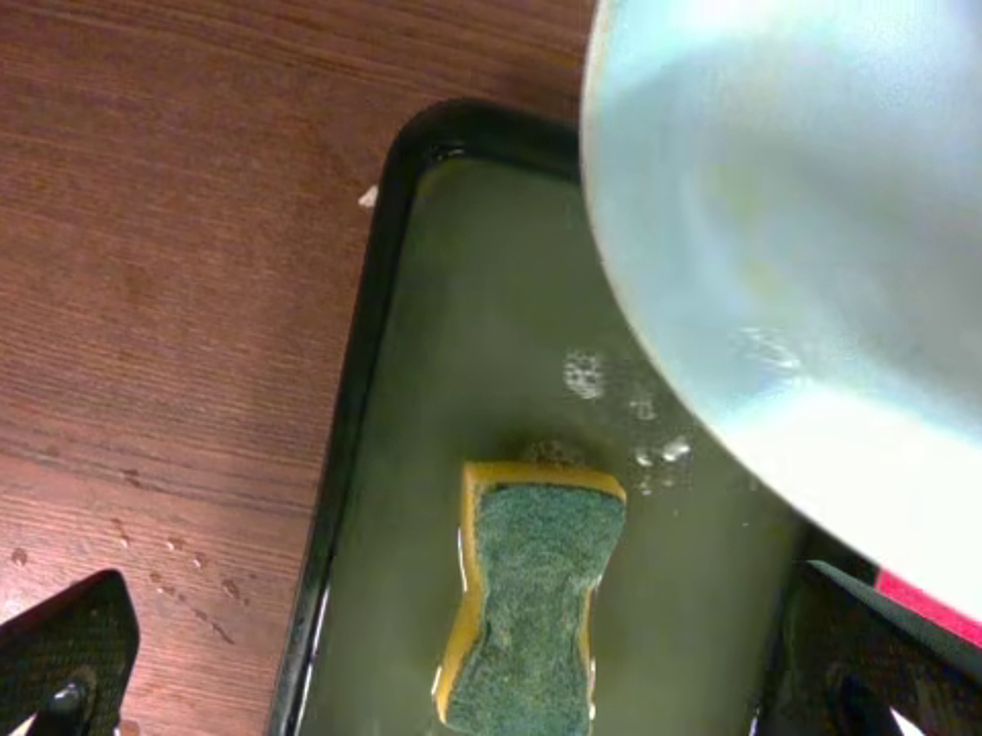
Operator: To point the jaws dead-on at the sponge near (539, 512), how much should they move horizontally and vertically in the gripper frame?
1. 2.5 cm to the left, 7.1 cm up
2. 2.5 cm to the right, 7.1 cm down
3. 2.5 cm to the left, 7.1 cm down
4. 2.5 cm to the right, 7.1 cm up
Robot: 2
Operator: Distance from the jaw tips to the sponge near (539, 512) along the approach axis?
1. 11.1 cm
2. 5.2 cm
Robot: 1
